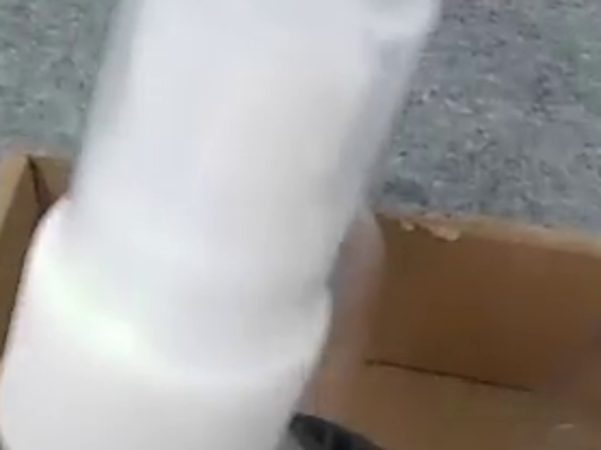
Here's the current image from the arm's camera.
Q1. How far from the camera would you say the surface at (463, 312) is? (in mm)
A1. 211 millimetres.

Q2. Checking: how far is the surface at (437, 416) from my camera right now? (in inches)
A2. 8.6 inches.

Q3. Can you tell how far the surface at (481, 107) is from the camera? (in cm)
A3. 27.6 centimetres.

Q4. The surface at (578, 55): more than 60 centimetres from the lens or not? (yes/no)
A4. No.

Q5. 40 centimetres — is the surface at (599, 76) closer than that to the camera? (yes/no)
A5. Yes.

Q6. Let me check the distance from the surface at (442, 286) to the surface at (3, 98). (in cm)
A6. 12.8 centimetres.

